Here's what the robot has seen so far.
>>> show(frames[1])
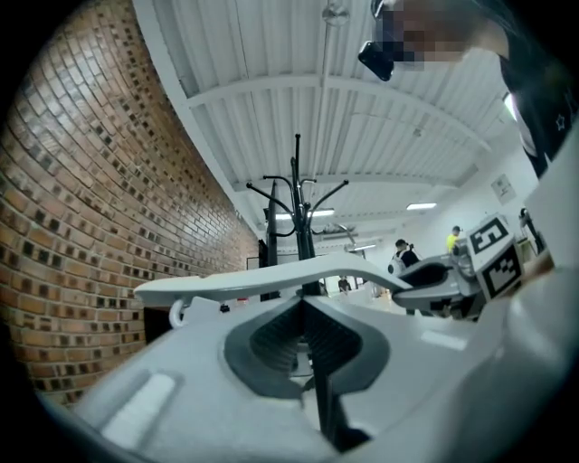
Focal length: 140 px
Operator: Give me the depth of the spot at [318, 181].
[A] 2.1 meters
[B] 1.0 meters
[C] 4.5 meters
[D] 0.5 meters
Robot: A
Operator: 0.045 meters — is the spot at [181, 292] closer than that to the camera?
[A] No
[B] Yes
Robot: A
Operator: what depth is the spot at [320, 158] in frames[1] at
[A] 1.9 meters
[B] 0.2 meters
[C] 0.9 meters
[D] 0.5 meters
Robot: A
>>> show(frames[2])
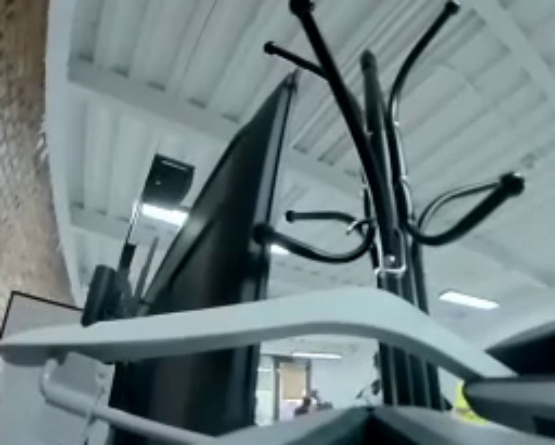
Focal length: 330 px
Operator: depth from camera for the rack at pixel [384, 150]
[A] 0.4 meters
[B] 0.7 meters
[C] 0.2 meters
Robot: A
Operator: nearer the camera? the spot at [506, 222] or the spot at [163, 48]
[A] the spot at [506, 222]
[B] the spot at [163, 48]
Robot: B
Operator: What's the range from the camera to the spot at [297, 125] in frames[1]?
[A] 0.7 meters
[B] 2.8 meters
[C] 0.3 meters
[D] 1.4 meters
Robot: D
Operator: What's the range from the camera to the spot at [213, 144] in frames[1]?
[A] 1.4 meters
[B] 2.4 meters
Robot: A
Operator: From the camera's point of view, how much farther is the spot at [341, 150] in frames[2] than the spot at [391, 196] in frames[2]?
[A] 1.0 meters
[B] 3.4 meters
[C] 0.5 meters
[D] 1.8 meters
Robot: D
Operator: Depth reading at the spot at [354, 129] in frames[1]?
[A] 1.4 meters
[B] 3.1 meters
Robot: A
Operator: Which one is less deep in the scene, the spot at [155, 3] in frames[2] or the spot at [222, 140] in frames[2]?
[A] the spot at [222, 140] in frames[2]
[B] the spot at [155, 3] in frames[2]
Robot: B
